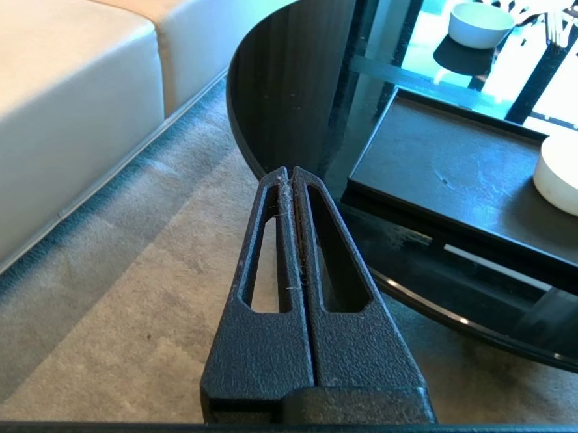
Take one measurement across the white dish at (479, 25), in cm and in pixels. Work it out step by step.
True size ≈ 10.6 cm
Endpoints: (450, 18), (507, 33)
Apparent size = sqrt((507 - 450)^2 + (33 - 18)^2) = 59 px
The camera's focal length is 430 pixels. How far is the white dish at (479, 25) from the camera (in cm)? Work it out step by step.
Distance from the camera = focal length * true size / apparent size = 430 * 10.6 / 59 = 77.3 cm
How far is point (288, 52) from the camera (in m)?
0.77
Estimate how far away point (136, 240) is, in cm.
101.4
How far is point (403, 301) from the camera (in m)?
0.43
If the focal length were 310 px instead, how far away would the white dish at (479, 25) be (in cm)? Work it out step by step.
Distance from the camera = focal length * true size / apparent size = 310 * 10.6 / 59 = 55.7 cm
